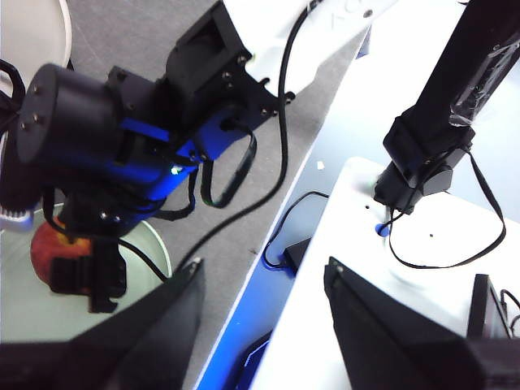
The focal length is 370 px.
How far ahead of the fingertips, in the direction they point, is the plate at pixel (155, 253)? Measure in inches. Around 10.9 in to go.
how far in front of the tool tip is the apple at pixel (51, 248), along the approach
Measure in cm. Around 18.2 cm to go.
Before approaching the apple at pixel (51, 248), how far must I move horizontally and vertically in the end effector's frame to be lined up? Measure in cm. You'd move 18.8 cm left and 8.5 cm down.
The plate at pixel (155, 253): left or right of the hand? Hmm, left.
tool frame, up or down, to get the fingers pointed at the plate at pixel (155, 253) It's down.
